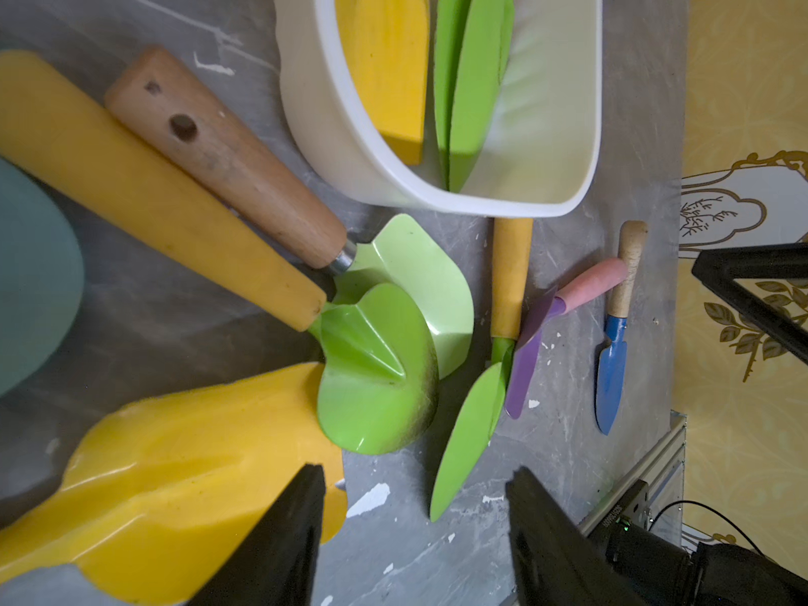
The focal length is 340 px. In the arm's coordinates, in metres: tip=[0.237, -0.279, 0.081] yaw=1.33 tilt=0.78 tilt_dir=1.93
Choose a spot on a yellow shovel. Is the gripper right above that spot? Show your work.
Yellow shovel: pixel (173, 471)
Where the gripper would land: (328, 424)
Error right in the image ≈ -0.049 m
Error up in the image ≈ -0.009 m
Image right, in the arm's axes = (cos(yaw), sin(yaw)) = (cos(1.33), sin(1.33)) = (0.238, 0.971)
Image up, in the arm's axes = (-sin(yaw), cos(yaw)) = (-0.971, 0.238)
Move = error right · image right + error up · image up = -0.049 · (0.238, 0.971) + (-0.009) · (-0.971, 0.238) = (-0.003, -0.050) m
Goal = tip + move = (0.237, -0.279) + (-0.003, -0.050) = (0.234, -0.329) m
Length of the move = √((-0.003)² + (-0.050)²) = 0.050 m
Lined up (within 0.02 m)? 0.050 ≥ 0.02, so no
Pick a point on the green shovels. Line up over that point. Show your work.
Green shovels: pixel (377, 377)
Where the gripper would land: (328, 424)
Error right in the image ≈ 0.023 m
Error up in the image ≈ 0.014 m
Image right, in the arm's axes = (cos(yaw), sin(yaw)) = (cos(1.33), sin(1.33)) = (0.238, 0.971)
Image up, in the arm's axes = (-sin(yaw), cos(yaw)) = (-0.971, 0.238)
Move = error right · image right + error up · image up = 0.023 · (0.238, 0.971) + 0.014 · (-0.971, 0.238) = (-0.008, 0.026) m
Goal = tip + move = (0.237, -0.279) + (-0.008, 0.026) = (0.229, -0.253) m
Length of the move = √((-0.008)² + 0.026²) = 0.027 m
Lined up to begin with (within 0.02 m)? 0.027 ≥ 0.02, so no
